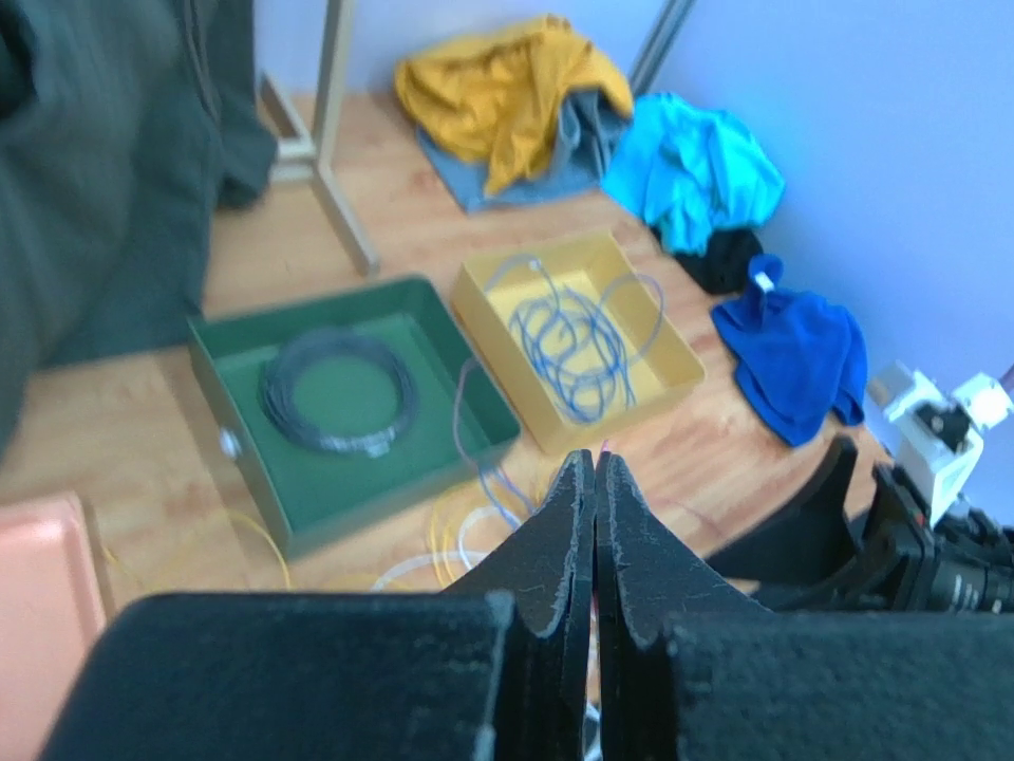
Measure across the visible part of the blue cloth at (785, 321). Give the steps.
Physical size ~ 21.7 cm
Opposite edges: (760, 255), (822, 420)
Size in the image = sqrt((822 - 760)**2 + (420 - 255)**2) = 176 px
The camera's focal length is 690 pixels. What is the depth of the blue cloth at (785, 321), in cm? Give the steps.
Depth = focal length * physical size / size in the image = 690 * 21.7 / 176 = 85.1 cm
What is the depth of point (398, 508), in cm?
53.1
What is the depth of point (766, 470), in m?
0.734
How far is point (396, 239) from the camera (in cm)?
70.0
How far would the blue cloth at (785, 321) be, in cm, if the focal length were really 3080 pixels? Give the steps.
Depth = focal length * physical size / size in the image = 3080 * 21.7 / 176 = 379.8 cm
